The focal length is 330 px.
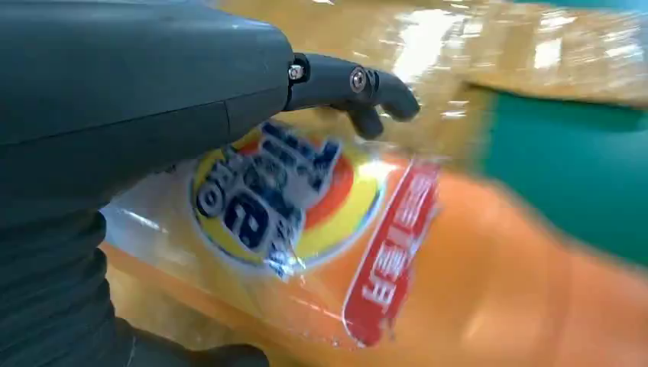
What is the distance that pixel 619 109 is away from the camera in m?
0.187

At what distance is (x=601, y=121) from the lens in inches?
7.26

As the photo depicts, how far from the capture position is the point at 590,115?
18.8 cm

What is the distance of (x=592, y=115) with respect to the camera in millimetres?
187
